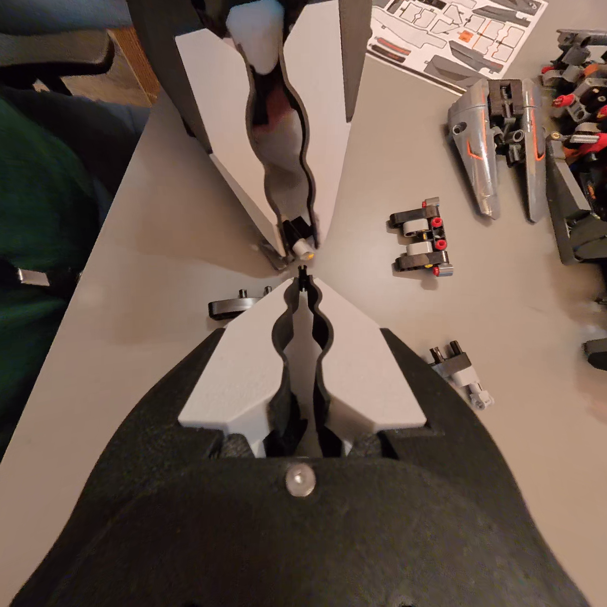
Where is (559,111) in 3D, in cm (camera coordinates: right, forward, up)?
(20.3, 20.1, 15.2)

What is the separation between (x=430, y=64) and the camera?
225 mm

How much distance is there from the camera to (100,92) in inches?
42.52

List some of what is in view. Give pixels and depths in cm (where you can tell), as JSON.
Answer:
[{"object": "small black pin", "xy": [302, 279]}, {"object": "grey table", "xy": [164, 229], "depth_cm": 17.9}]

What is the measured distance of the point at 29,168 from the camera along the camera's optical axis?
0.493ft

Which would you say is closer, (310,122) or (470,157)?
(310,122)

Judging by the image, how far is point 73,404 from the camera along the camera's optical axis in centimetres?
14.7

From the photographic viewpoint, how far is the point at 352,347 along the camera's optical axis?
8.6 centimetres

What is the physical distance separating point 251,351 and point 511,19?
15.37 inches

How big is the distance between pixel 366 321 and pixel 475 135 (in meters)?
0.185

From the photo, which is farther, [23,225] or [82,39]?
[82,39]

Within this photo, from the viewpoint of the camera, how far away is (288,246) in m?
0.155

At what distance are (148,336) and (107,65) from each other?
38.3cm

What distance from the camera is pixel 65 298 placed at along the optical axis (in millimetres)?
169

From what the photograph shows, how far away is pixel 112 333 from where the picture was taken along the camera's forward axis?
0.159m

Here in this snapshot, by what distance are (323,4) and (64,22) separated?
270 mm

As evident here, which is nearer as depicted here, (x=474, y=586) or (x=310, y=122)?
(x=474, y=586)

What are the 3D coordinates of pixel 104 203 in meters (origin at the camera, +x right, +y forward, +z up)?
(-0.180, 0.230, 0.090)
